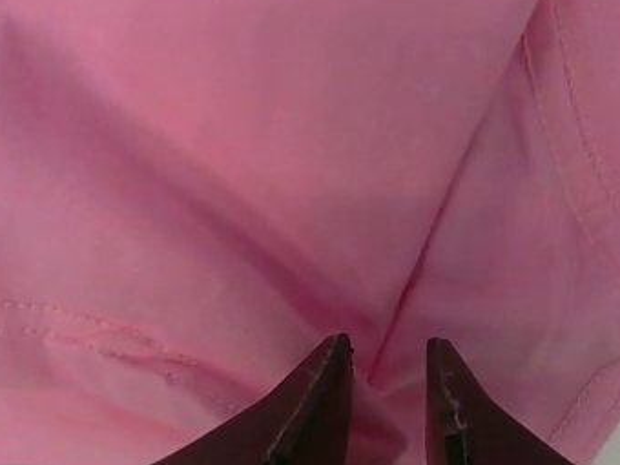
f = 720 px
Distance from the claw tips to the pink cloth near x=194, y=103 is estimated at 0.068m.
